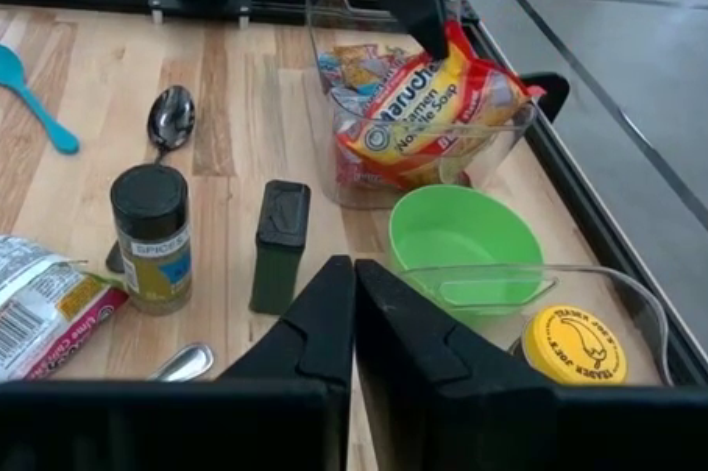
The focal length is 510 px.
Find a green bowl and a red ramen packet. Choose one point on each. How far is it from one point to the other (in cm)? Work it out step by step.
Green bowl: pixel (457, 230), depth ≈ 43.8 cm
Red ramen packet: pixel (412, 148), depth ≈ 39.9 cm
Offset across the image ≈ 8.2 cm
Depth offset = 43.8 − 39.9 = 3.9 cm
Total distance = √(offset across the image² + depth offset²) = √(8.2² + 3.9²) = 9.1 cm
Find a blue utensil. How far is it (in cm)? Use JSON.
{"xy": [0, 63], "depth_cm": 52.5}
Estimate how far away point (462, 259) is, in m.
0.427
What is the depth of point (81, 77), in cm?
53.6
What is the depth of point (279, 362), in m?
0.062
